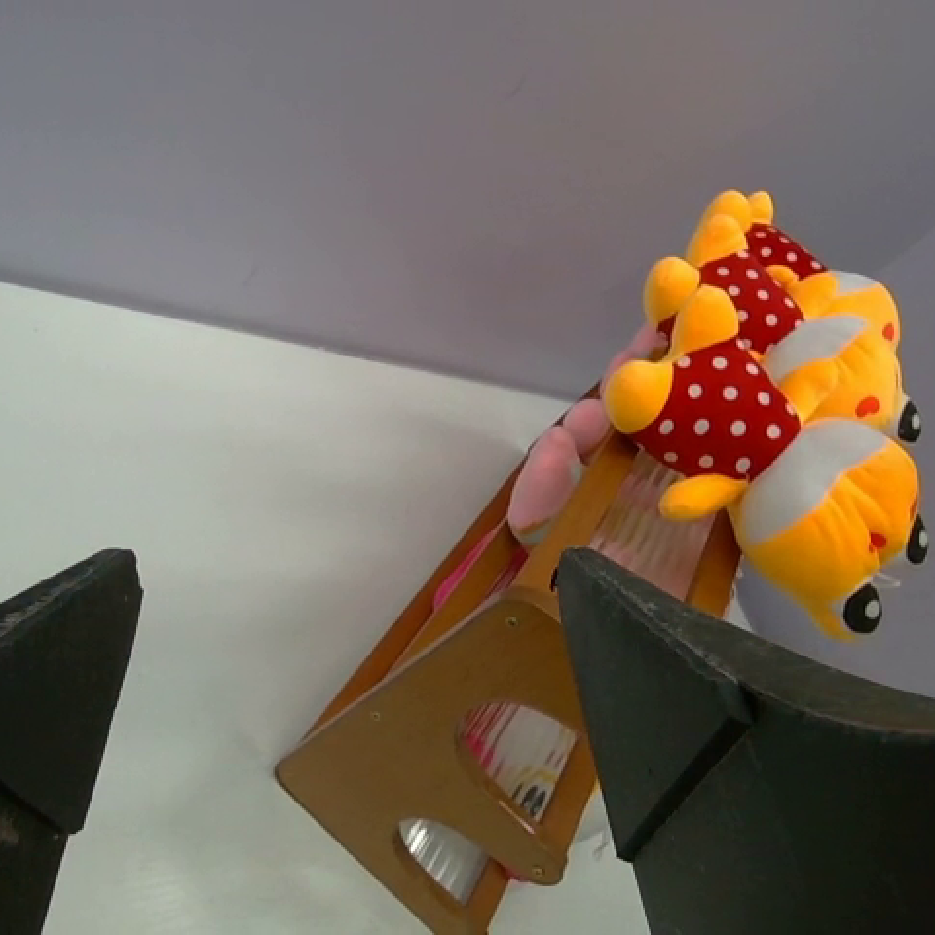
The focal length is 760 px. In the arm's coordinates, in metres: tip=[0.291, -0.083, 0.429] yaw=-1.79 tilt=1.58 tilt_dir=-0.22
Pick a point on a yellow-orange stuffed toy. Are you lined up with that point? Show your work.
Yellow-orange stuffed toy: at (815, 491)
Where the gripper would land if lowered straight down: (43, 922)
Error right in the picture ~ 0.289 m
Error up in the picture ~ 0.161 m
Picture right, in the arm's axes = (cos(yaw), sin(yaw)) = (cos(-1.79), sin(-1.79)) = (-0.217, -0.976)
Picture up, in the arm's axes = (-sin(yaw), cos(yaw)) = (0.976, -0.217)
Move = error right * picture right + error up * picture up = 0.289 * (-0.217, -0.976) + 0.161 * (0.976, -0.217) = (0.094, -0.317) m
Goal = tip + move = (0.291, -0.083) + (0.094, -0.317) = (0.385, -0.400) m
Distance to move = sqrt(0.094**2 + (-0.317)**2) = 0.331 m
Lined up (within 0.02 m)? 0.331 >= 0.02, so no
